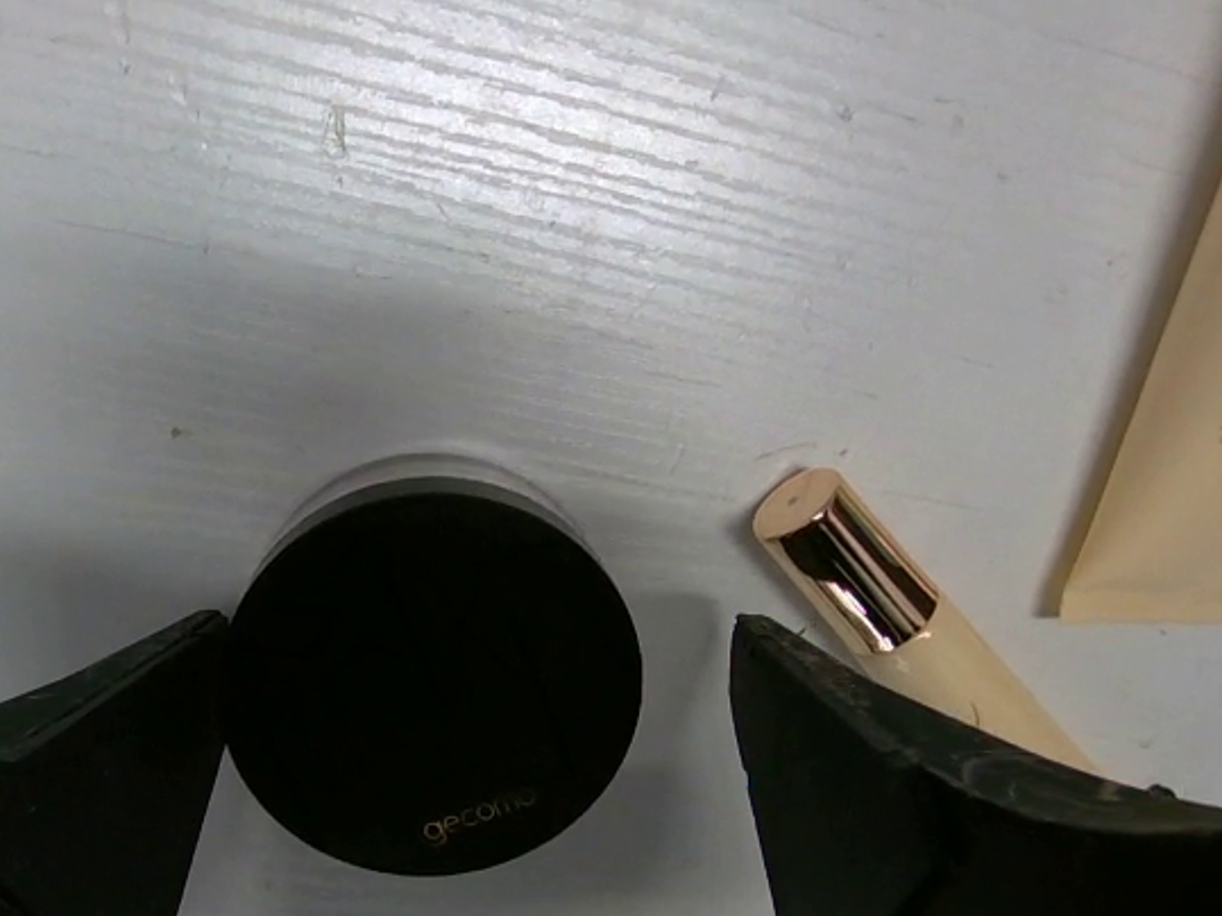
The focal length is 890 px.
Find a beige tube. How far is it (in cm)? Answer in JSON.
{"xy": [1175, 416], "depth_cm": 14.8}
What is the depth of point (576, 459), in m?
0.150
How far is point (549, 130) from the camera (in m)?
0.135
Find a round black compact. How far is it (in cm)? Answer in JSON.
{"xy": [434, 674], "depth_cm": 12.8}
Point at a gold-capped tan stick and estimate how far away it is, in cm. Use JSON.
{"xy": [869, 581], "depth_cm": 14.5}
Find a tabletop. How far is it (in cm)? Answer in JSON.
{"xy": [486, 187], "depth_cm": 13.6}
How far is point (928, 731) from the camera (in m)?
0.092
